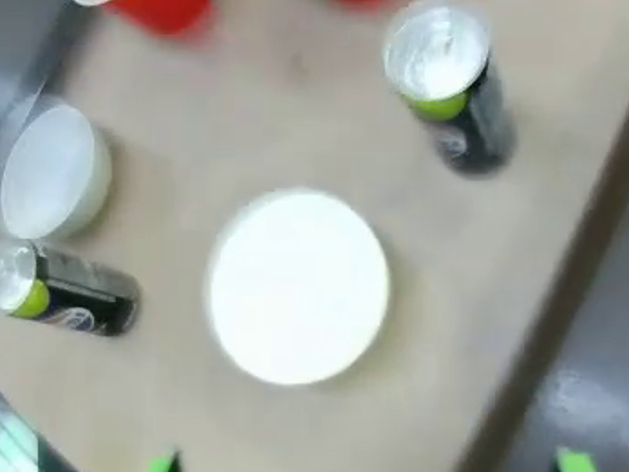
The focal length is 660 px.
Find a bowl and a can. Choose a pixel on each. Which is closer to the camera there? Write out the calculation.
Bowl: at (299, 288), depth ≈ 39.2 cm
Can: at (445, 84), depth ≈ 29.4 cm
Depths: 29.4 < 39.2
Closer: can
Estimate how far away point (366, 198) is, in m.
0.425
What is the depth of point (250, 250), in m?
0.399
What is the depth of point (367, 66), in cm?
44.0
